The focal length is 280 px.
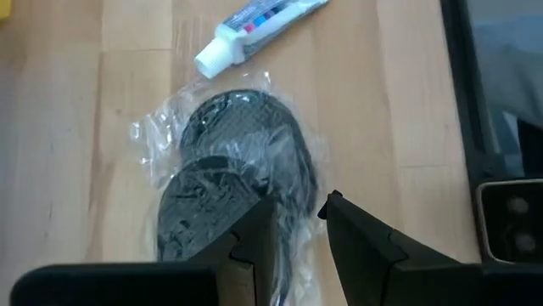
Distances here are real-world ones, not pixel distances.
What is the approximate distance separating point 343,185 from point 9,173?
7.90 inches

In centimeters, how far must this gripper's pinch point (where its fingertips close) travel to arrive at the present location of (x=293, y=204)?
4.9

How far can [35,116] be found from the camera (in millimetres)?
170

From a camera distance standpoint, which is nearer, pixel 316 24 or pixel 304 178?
pixel 304 178

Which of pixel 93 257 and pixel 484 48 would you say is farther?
pixel 484 48

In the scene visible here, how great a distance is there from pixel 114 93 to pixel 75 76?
0.092ft

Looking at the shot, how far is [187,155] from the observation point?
6.43 inches

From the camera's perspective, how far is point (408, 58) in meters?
0.180

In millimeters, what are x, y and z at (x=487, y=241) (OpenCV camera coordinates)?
(118, 47, 150)

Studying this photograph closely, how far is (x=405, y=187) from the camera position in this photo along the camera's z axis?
0.166m

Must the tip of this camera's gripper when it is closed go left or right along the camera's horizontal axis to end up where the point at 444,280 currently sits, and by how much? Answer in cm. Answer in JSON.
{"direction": "right", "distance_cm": 1.7}

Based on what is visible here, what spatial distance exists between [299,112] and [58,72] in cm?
15.8

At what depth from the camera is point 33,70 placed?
0.175 metres

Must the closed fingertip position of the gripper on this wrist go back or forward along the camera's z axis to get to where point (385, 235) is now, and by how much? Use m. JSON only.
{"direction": "back", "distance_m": 0.039}

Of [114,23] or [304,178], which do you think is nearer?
[304,178]

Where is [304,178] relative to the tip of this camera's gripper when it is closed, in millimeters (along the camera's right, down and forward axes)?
(8, -6, 51)

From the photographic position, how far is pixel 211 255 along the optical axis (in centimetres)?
6.2

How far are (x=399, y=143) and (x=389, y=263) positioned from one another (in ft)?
0.416

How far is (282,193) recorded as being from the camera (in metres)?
0.158

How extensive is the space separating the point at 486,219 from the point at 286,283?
0.382 ft

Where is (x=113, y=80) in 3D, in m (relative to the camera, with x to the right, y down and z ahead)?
(-0.103, -0.048, 0.175)

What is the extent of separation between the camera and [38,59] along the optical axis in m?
0.176

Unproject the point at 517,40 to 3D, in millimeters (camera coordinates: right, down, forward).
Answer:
(162, -77, 181)

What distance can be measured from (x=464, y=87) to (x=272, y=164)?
0.135 m

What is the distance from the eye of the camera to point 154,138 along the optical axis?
0.553ft
